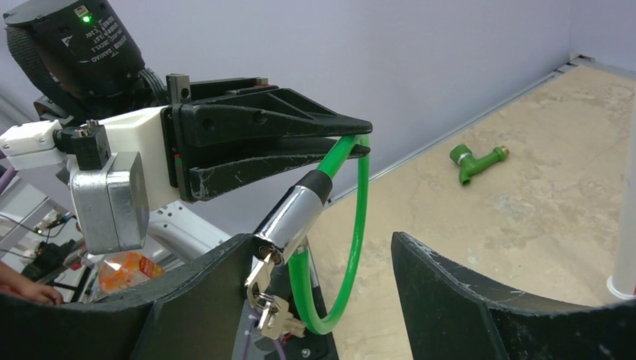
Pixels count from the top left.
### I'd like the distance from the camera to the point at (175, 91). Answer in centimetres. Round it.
18 centimetres

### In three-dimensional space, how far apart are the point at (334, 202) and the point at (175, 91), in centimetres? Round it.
62 centimetres

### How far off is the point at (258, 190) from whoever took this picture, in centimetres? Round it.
78 centimetres

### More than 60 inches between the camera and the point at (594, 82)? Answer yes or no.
No

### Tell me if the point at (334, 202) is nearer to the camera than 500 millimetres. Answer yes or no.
No

